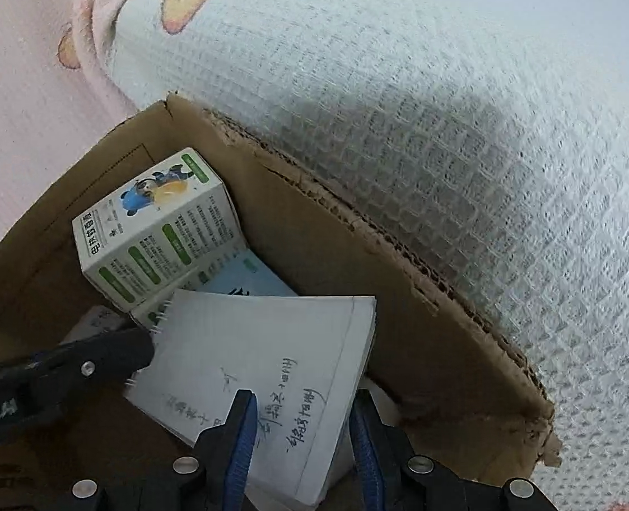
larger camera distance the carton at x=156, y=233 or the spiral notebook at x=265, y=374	the carton
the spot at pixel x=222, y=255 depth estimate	19 cm
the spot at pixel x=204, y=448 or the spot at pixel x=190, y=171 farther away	the spot at pixel x=190, y=171
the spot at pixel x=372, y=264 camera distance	12 cm
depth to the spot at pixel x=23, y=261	15 cm
